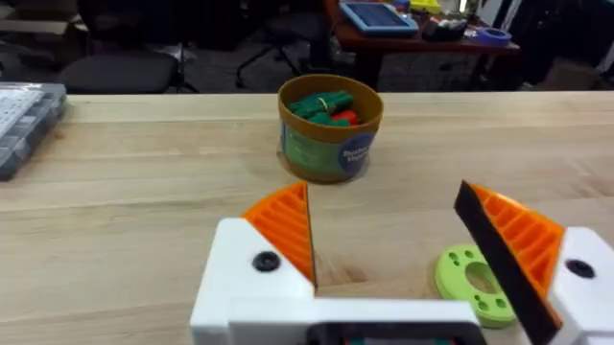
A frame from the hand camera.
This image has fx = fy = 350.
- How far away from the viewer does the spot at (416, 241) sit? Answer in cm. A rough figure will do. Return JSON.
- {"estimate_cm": 36}
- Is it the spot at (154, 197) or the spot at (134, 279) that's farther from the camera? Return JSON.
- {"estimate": "spot at (154, 197)"}
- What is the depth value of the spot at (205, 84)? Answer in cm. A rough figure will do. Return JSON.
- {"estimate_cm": 215}
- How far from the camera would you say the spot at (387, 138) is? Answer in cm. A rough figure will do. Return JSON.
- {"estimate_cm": 50}
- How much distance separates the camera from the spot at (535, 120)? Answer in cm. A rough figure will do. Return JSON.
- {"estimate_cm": 59}
